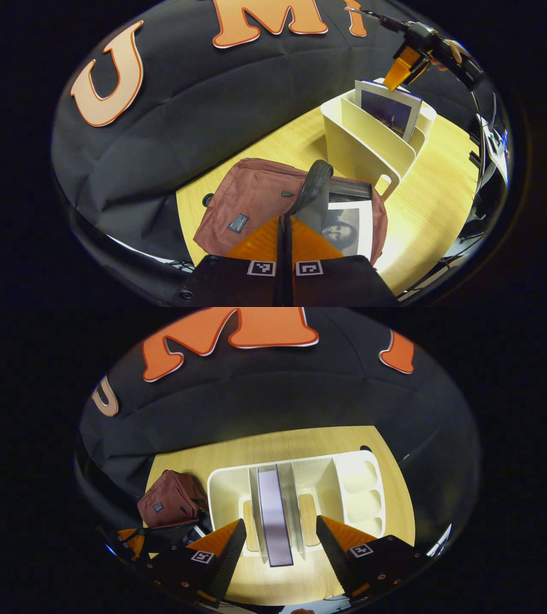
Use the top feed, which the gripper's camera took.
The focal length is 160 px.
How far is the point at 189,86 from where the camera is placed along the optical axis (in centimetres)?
30.2

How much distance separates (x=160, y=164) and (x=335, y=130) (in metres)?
0.510

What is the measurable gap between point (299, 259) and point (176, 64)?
16.66 inches

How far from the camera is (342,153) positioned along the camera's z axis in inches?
13.76

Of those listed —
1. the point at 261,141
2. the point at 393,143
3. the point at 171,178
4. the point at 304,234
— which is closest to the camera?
the point at 304,234

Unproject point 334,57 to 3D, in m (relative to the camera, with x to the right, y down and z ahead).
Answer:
(0.229, -0.426, 0.448)

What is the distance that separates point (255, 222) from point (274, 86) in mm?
429

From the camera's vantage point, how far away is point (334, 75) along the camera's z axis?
1.729 feet

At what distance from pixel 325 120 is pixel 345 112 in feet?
0.291

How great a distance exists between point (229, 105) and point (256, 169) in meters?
0.222

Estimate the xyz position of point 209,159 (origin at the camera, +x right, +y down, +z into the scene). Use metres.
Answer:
(-0.221, 0.022, 0.495)

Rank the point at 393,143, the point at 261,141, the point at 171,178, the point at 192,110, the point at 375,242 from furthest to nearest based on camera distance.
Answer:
1. the point at 261,141
2. the point at 171,178
3. the point at 192,110
4. the point at 393,143
5. the point at 375,242

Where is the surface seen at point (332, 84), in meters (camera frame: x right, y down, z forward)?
(0.244, -0.334, 0.557)

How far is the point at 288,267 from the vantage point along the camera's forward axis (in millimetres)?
63

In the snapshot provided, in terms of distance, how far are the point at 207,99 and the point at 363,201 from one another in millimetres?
462

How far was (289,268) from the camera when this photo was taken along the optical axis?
0.204 ft

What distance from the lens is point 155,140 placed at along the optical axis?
33.7cm

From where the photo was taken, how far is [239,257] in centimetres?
7.2

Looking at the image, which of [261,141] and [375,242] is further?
[261,141]

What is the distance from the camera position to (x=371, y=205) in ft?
0.841

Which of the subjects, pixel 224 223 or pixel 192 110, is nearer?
pixel 224 223

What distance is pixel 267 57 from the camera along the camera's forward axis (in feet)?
1.147

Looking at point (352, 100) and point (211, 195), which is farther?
point (211, 195)
